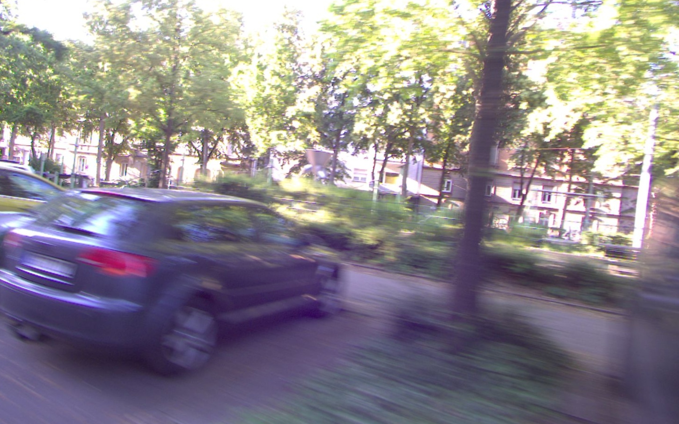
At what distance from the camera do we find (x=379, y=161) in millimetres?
50984

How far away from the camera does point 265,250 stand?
4456 mm

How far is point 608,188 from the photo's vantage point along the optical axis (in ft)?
132

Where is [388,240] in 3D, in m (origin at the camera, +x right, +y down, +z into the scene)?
(1.09, 0.62, 10.49)

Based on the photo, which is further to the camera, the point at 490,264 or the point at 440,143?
the point at 440,143

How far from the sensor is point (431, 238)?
1076 centimetres

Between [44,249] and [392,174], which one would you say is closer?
[44,249]

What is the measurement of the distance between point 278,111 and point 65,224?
1063 inches

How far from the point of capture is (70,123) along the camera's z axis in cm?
4860

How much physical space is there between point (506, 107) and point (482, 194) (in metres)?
0.78

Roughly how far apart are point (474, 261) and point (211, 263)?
234cm

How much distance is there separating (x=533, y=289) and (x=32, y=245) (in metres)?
8.38

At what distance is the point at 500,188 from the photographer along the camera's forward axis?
435 centimetres

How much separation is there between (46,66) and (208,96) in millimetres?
25373

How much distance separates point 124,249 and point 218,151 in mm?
46233

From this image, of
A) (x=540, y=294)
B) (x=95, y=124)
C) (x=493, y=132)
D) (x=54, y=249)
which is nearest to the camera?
(x=54, y=249)

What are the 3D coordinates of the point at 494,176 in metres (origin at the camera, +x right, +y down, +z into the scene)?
(1.39, -0.31, 4.28)

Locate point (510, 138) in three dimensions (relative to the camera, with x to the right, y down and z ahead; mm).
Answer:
(1587, -663, 4435)

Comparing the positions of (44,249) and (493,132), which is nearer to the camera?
(44,249)

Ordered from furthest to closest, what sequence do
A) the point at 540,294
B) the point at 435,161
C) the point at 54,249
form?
the point at 435,161 > the point at 540,294 > the point at 54,249

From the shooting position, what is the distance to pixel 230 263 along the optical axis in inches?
157

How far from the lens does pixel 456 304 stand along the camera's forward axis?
14.2ft

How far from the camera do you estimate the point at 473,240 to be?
428 centimetres
